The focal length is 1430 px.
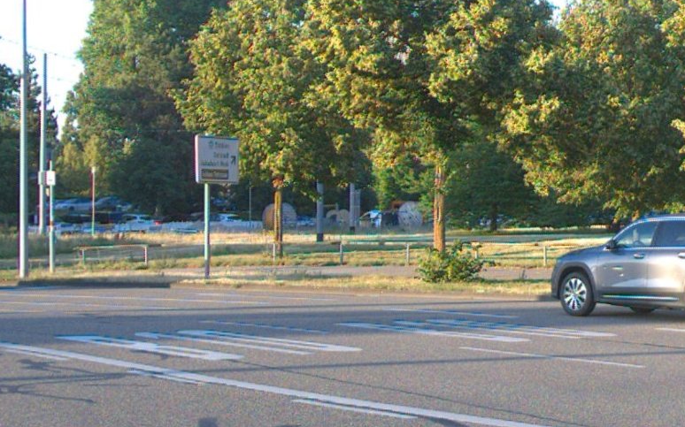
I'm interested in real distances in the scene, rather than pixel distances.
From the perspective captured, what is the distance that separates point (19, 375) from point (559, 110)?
64.1ft

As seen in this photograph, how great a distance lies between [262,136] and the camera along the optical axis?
44.8 metres

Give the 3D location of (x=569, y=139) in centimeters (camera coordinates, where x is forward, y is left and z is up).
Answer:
(3308, -528, 166)

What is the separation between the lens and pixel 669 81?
40146 mm

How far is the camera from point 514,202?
78825 mm

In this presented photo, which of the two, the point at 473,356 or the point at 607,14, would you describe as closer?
the point at 473,356

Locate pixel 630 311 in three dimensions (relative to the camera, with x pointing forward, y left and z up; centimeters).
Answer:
(2410, -491, -161)

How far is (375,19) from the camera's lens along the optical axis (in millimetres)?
32272

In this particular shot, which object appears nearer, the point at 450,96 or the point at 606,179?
the point at 450,96

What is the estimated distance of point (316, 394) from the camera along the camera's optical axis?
1255 cm

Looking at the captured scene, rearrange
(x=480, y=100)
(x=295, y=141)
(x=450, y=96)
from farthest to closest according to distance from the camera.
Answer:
(x=295, y=141), (x=480, y=100), (x=450, y=96)

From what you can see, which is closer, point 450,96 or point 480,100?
point 450,96

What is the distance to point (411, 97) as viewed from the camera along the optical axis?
3405cm

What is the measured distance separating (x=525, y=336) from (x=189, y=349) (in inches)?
180

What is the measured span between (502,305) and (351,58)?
7962mm

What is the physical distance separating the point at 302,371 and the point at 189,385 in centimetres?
161

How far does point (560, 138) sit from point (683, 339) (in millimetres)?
14751

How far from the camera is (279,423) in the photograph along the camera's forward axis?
10.7m

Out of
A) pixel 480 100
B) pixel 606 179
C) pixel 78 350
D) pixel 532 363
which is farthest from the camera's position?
pixel 606 179

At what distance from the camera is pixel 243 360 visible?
15.8 meters

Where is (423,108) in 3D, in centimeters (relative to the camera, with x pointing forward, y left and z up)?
(3346, -189, 234)

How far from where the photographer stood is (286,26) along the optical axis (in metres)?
44.6

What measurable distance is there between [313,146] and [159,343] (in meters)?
27.7
